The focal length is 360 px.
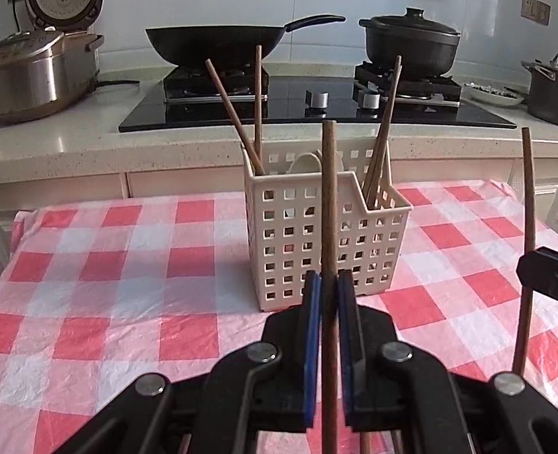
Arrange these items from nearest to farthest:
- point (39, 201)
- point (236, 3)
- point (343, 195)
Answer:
1. point (343, 195)
2. point (39, 201)
3. point (236, 3)

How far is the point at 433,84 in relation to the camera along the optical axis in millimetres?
723

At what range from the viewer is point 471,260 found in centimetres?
41.4

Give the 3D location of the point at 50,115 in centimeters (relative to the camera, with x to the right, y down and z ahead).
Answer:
(-51.1, -22.4, 65.3)

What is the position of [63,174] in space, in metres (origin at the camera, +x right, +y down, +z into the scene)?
(-0.332, -0.070, 0.479)

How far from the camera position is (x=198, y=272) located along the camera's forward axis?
400 mm

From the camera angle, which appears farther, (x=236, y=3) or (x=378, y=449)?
(x=236, y=3)

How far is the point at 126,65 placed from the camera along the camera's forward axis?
0.93 meters

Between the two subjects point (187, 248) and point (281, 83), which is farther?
point (281, 83)

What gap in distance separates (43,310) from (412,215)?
0.51m

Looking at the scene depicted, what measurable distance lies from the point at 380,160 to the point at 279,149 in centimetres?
10.1

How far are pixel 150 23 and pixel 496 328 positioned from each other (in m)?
1.06

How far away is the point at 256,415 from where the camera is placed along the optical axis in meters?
0.07

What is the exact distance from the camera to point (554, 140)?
1.959 feet

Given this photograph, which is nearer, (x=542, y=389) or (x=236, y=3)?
(x=542, y=389)

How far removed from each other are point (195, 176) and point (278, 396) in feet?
1.61

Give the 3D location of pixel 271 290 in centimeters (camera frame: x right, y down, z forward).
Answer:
(-0.8, 5.9, 33.5)

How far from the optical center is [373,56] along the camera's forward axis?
2.469 feet

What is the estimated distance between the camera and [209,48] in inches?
24.17

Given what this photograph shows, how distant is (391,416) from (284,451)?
20.2cm

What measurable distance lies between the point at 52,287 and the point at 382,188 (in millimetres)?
390

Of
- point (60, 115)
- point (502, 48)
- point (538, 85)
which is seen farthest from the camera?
point (502, 48)

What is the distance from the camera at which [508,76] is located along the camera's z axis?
1111mm
